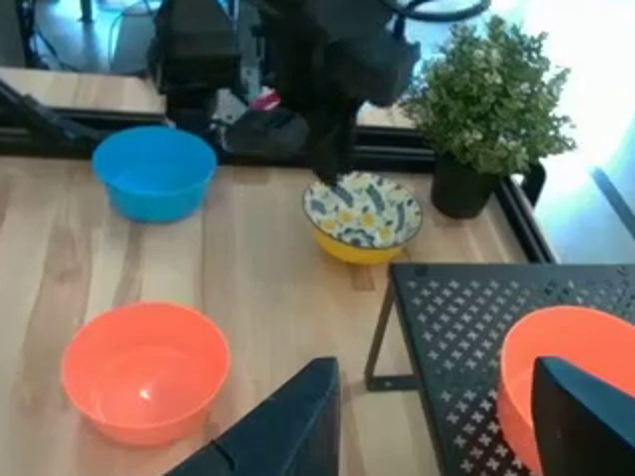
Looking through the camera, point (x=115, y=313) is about 20.7 in away.
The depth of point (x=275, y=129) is 18.2 in.
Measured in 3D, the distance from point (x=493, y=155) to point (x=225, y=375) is 13.2 in.
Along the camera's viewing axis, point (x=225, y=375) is 19.7 in out.
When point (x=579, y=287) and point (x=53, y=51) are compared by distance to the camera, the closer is point (x=579, y=287).
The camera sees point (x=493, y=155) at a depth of 25.1 in.
